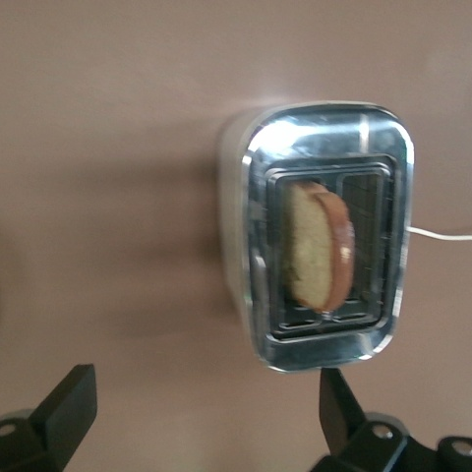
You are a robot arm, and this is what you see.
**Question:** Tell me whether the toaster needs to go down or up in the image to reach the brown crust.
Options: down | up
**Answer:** down

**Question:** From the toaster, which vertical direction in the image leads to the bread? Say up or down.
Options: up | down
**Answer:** down

